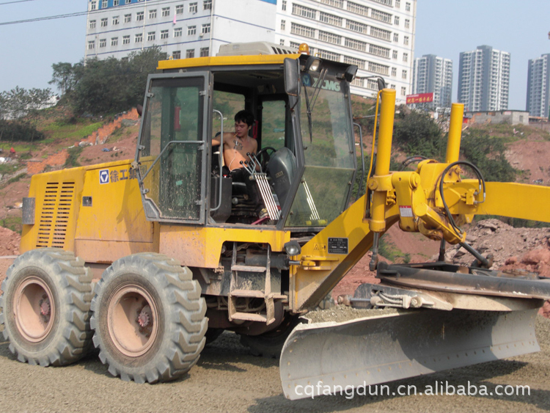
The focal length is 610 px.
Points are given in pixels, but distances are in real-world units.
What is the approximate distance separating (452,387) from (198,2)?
203ft

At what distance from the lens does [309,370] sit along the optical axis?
4242 millimetres

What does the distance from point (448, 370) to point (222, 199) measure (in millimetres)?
2629

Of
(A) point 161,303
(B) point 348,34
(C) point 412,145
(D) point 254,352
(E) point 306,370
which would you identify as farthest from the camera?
(B) point 348,34

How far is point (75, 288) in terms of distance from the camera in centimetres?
607

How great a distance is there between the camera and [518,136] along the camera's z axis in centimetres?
4666

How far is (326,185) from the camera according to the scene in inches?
231

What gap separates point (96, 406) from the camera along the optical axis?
465 cm

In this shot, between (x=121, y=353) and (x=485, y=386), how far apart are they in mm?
3167

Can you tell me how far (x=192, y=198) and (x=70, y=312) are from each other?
1685mm

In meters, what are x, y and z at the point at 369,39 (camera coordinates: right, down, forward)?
(11.37, -20.08, 73.62)

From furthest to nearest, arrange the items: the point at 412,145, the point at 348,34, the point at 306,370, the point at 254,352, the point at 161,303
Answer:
the point at 348,34 → the point at 412,145 → the point at 254,352 → the point at 161,303 → the point at 306,370

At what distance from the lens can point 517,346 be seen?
5625 millimetres

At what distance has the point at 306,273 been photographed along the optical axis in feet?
17.9

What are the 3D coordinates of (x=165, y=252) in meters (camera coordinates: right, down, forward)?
(-1.05, 0.44, 5.84)

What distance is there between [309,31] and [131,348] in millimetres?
65871

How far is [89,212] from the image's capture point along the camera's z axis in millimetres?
6746

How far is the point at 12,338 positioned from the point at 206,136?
9.91 feet

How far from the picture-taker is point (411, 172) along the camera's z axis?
4547 mm

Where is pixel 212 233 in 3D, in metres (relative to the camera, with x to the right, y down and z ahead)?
(-0.57, 0.25, 5.55)

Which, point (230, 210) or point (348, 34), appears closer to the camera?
point (230, 210)

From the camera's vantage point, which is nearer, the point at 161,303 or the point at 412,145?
the point at 161,303

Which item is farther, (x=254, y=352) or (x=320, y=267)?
(x=254, y=352)
